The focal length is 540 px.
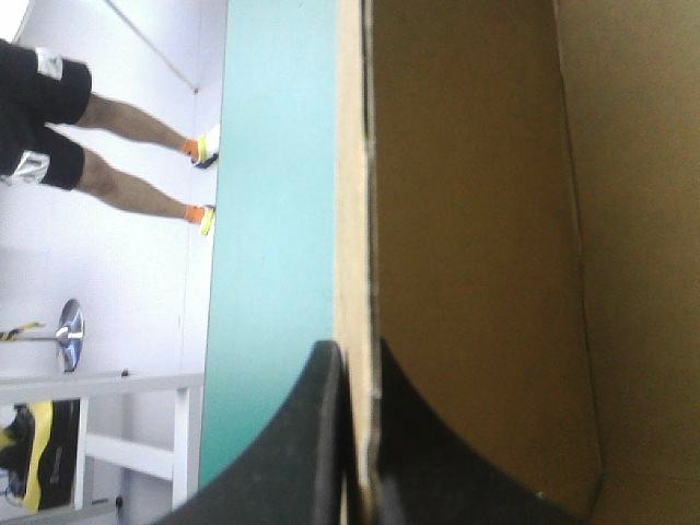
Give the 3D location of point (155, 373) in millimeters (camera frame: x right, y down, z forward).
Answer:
(-889, 649, 2555)

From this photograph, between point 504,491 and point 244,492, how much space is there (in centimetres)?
3.1

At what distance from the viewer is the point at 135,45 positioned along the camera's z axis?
9.526 feet

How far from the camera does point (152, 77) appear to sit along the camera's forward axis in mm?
2773

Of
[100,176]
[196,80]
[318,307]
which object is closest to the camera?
[318,307]

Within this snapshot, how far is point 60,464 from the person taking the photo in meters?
2.885

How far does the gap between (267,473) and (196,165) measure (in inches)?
101.10

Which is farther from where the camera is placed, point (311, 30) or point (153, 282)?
point (153, 282)

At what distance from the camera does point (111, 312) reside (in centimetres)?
298.7

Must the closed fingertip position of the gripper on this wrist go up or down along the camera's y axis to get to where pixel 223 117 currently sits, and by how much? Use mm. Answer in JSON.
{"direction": "up", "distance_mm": 160}

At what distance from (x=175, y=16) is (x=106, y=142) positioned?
769mm

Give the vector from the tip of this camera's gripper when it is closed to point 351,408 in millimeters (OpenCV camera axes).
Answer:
(-1, -3, -29)

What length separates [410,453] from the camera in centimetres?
7.4

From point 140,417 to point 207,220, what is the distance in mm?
1073

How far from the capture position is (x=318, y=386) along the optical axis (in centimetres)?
9.4

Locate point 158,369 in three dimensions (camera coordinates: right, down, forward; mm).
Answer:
(-875, 626, 2543)

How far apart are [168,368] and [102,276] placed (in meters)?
0.957

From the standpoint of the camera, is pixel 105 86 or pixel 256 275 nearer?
pixel 256 275

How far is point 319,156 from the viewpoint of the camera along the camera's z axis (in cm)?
45.9

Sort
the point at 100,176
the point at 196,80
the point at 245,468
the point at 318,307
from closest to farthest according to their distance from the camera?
the point at 245,468, the point at 318,307, the point at 100,176, the point at 196,80

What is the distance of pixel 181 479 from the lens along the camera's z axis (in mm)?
1853

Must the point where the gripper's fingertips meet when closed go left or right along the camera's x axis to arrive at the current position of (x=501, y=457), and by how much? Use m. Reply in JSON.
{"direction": "right", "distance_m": 0.047}

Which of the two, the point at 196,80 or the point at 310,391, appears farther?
the point at 196,80

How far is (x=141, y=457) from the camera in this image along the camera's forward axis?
6.799 feet

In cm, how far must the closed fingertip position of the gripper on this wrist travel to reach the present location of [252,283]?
40.4

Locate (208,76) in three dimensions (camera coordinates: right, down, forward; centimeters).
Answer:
(-65.6, -76.5, 260.1)

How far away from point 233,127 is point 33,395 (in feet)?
4.377
